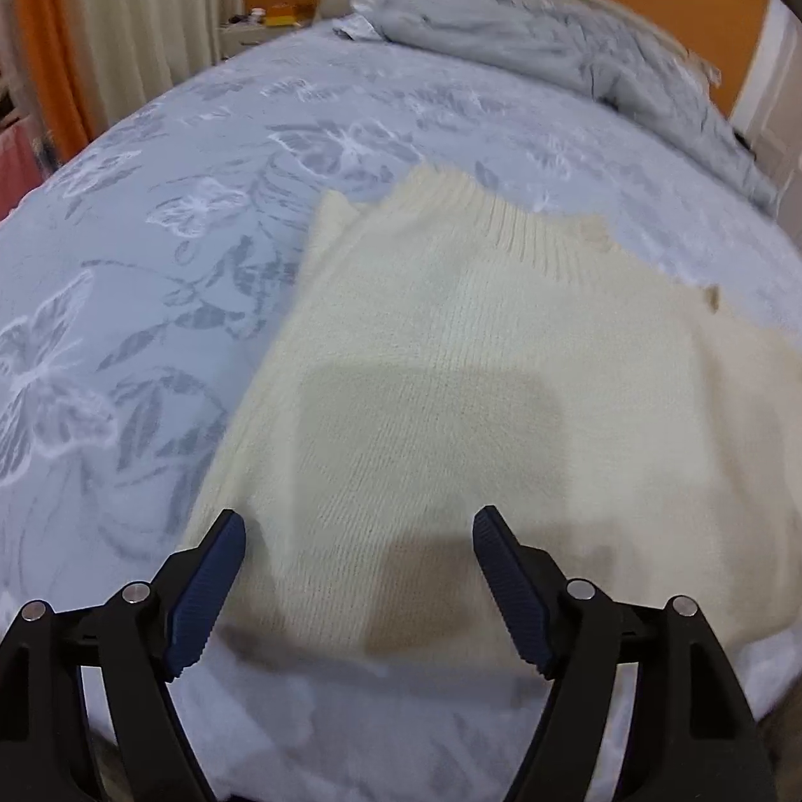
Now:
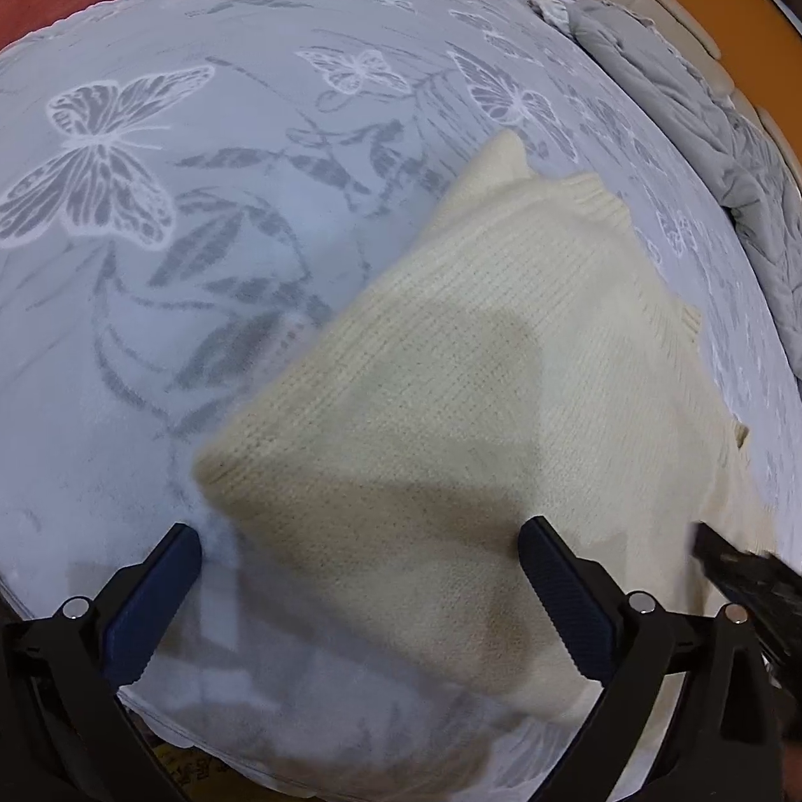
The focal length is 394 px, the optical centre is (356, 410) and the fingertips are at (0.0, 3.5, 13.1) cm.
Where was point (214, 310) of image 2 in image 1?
[169, 470]
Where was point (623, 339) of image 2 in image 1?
[503, 302]
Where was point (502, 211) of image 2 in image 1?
[326, 273]
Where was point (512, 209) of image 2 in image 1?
[334, 266]
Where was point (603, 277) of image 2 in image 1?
[453, 262]
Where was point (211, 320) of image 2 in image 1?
[170, 478]
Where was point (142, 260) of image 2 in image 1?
[105, 455]
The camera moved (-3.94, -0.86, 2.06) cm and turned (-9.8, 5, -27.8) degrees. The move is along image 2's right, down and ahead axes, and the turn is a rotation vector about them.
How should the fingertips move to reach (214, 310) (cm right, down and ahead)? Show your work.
Same point in image 1: (169, 470)
Lens distortion: too large to triangulate
Estimated depth: about 11.6 cm
Right of the camera: about -4.5 cm
Down from the camera: about -3.2 cm
From the fingertips = (right, down, depth) - fingertips = (-4.5, -3.2, 11.6) - (0.0, 3.5, 13.1) = (-4.5, -6.7, -1.5) cm
Between the fingers? no
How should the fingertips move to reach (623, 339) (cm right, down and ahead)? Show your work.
Same point in image 1: (503, 302)
Lens distortion: too large to triangulate
Estimated depth: about 14.0 cm
Right of the camera: about 11.6 cm
Down from the camera: about -3.1 cm
From the fingertips = (right, down, depth) - fingertips = (11.6, -3.1, 14.0) - (0.0, 3.5, 13.1) = (11.6, -6.6, 0.9) cm
Between the fingers? no
